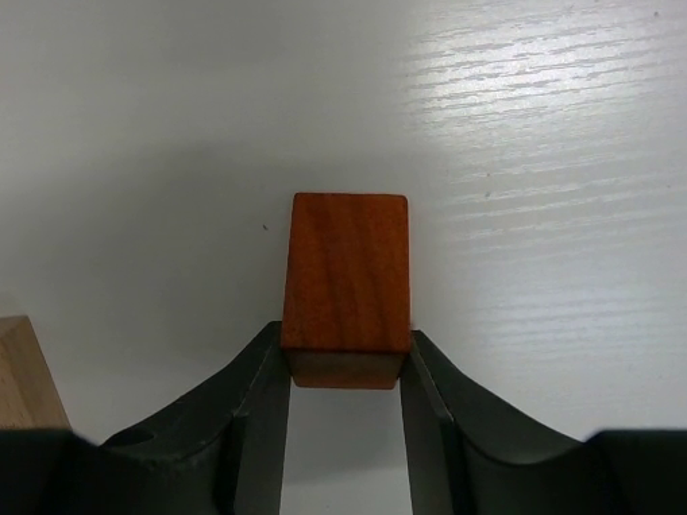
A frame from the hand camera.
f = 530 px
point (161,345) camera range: 15.3 centimeters.
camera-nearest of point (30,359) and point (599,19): Point (599,19).
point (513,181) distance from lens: 13.4 centimeters.
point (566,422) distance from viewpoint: 15.8 centimeters.
